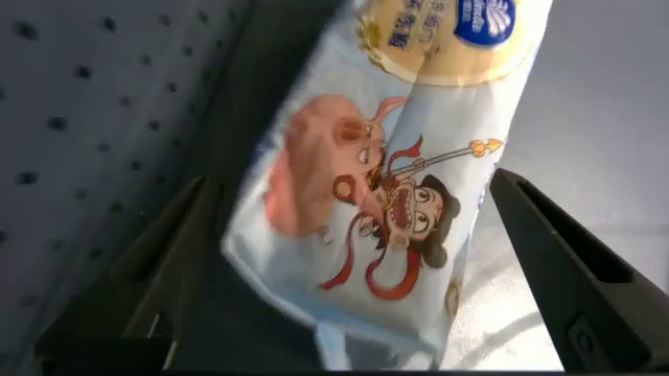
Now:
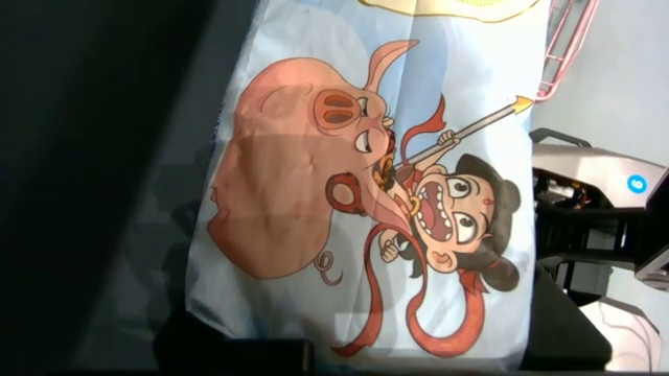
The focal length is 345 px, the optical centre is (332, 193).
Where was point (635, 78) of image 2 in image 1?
out of view
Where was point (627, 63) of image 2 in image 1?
out of view
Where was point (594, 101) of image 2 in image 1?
out of view
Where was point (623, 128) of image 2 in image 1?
out of view
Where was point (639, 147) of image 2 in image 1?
out of view
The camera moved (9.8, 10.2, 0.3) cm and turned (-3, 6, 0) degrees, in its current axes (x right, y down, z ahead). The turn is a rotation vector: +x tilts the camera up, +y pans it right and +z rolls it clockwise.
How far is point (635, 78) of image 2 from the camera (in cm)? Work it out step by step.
In image 1: out of view, so can't triangulate
Depth by eye ≈ 113.1 cm
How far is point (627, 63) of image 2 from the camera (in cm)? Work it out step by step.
In image 1: out of view, so can't triangulate
Depth by eye ≈ 114.7 cm
